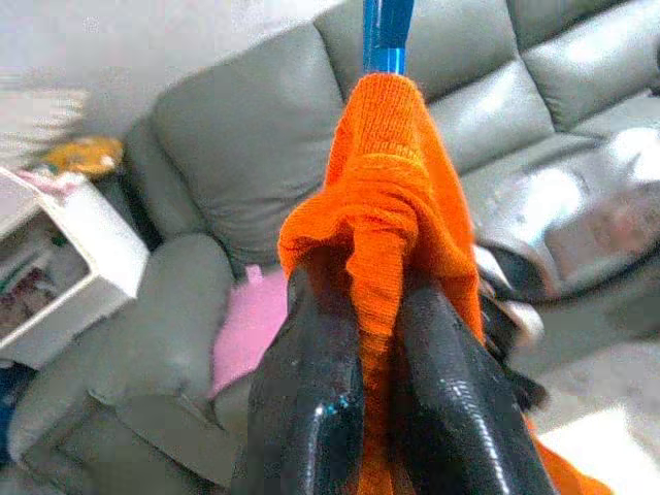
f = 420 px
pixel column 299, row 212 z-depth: 3 inches
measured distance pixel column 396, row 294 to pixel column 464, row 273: 1 inch
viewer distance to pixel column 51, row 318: 36 inches
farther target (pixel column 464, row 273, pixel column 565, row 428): pixel column 565, row 428
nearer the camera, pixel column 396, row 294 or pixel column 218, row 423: pixel column 396, row 294
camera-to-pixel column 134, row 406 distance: 33 inches
